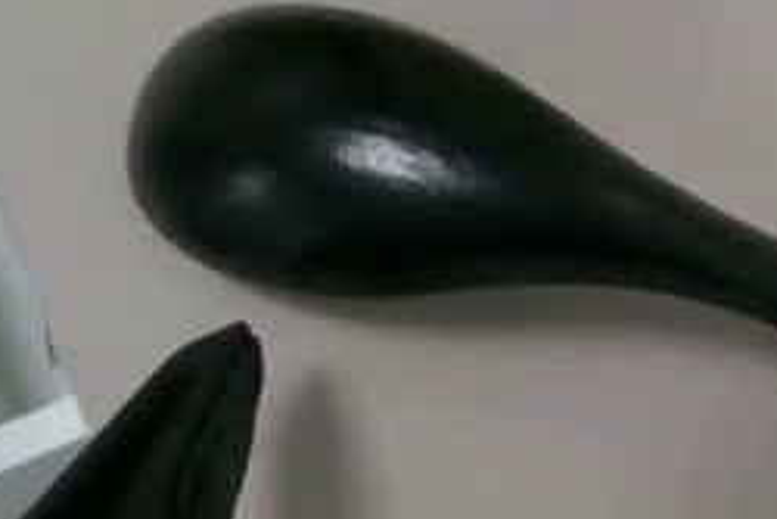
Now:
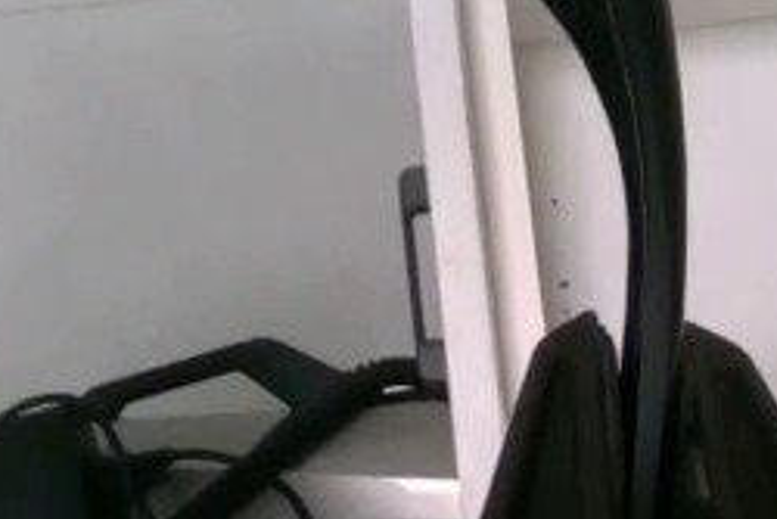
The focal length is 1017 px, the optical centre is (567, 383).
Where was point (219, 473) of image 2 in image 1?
out of view
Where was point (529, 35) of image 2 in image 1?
out of view
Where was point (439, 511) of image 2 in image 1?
out of view
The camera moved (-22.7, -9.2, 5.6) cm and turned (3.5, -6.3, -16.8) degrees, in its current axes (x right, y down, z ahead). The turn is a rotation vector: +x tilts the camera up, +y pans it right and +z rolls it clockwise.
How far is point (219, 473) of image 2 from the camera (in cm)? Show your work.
In image 1: out of view, so can't triangulate
Depth by eye ≈ 62.9 cm
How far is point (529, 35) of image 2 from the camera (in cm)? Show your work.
In image 1: out of view, so can't triangulate
Depth by eye ≈ 52.5 cm
